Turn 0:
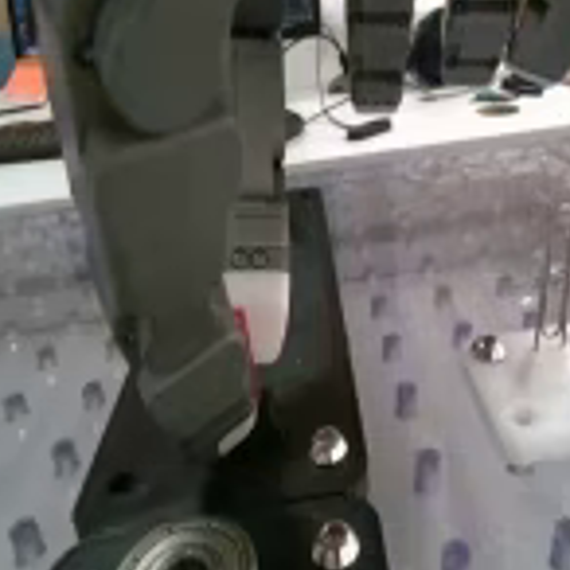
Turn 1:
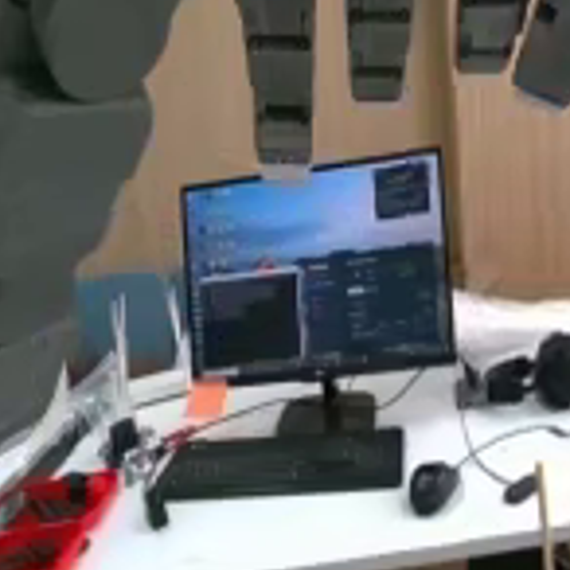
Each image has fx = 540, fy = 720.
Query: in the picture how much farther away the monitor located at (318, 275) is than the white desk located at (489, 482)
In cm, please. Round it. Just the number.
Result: 27
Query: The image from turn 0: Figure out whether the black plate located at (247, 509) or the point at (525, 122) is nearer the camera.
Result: black plate located at (247, 509)
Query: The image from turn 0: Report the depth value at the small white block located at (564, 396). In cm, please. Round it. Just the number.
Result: 13
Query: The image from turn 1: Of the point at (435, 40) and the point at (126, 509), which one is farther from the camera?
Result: point at (435, 40)
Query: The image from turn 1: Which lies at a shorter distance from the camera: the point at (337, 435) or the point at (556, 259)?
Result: point at (337, 435)
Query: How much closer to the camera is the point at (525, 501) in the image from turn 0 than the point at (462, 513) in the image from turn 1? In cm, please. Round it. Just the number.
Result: 64
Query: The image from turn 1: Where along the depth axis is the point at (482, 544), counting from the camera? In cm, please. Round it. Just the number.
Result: 71
